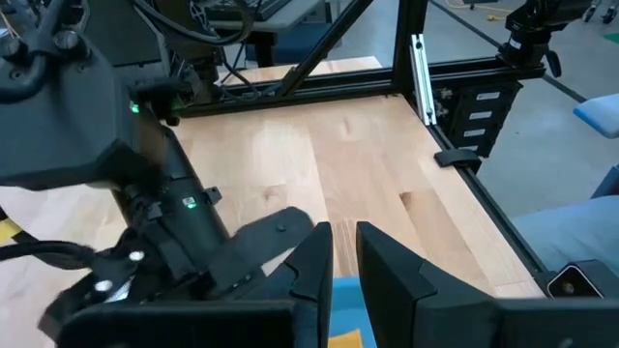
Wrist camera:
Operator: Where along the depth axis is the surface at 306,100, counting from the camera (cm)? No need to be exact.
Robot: Around 57 cm.
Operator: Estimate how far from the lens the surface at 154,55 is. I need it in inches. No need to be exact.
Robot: Around 9 in.
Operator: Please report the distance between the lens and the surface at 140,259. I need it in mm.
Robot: Around 173 mm.
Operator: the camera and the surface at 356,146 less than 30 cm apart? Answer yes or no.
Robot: No.
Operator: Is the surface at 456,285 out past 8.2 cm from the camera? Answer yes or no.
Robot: No.
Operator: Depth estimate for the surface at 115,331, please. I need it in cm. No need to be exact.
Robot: Around 4 cm.
